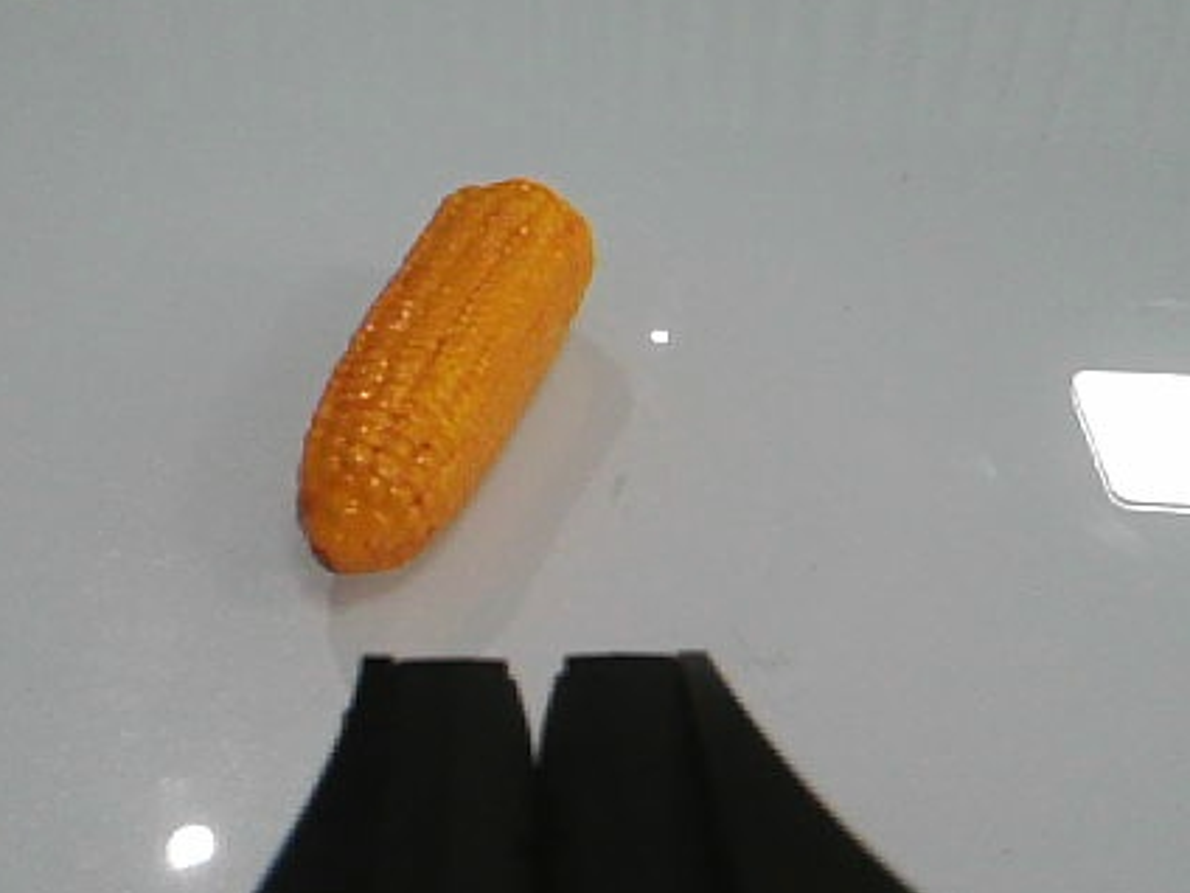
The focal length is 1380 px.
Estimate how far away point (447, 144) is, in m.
0.494
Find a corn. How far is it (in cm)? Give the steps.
Pixel: (444, 372)
Edges: (357, 328), (518, 426)
Span in the image = √((518 - 357)² + (426 - 328)²) = 188 px
Actual span ≈ 4.6 cm
Distance = focal length × actual span / span in the image = 1380 × 4.6 / 188 = 33.8 cm
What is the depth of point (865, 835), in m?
0.272
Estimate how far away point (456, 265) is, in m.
0.352
